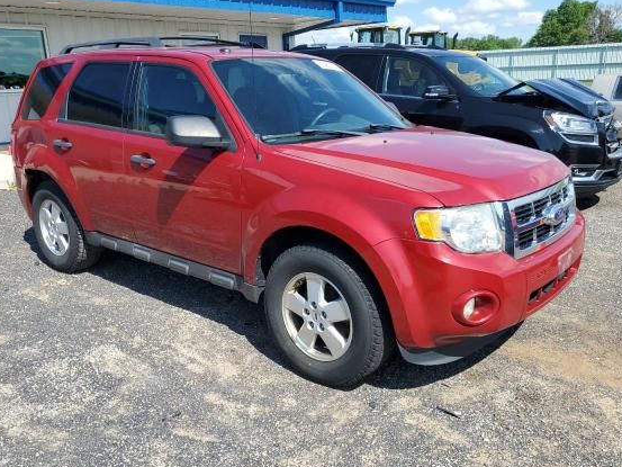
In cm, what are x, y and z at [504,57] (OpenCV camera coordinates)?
(1010, -916, 3136)

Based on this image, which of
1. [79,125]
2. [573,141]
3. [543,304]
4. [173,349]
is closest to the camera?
[543,304]

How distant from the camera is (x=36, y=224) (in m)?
5.48

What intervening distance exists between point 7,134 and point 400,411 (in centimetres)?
1158

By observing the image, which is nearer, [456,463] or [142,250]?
[456,463]

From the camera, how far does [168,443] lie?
9.70 feet

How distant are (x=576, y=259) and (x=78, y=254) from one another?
389 centimetres

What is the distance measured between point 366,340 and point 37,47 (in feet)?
38.7

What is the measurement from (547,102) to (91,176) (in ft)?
17.3

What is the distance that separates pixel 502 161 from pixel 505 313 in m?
0.93

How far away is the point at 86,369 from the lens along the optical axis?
3.69 meters

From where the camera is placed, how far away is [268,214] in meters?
3.43

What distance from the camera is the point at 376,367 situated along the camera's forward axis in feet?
10.6

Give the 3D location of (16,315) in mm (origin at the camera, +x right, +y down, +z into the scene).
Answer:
(-2199, 613, 4490)

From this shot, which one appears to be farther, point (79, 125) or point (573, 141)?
point (573, 141)

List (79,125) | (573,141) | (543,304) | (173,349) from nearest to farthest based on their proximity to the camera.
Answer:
(543,304), (173,349), (79,125), (573,141)

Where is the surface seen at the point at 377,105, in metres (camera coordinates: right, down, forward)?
(0.51, -0.99, 4.64)

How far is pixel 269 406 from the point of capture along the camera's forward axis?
3270 mm

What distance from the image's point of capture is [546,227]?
3.35 metres

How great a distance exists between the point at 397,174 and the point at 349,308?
75 cm

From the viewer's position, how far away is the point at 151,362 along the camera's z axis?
12.3ft

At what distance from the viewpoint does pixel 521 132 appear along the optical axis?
22.7 ft
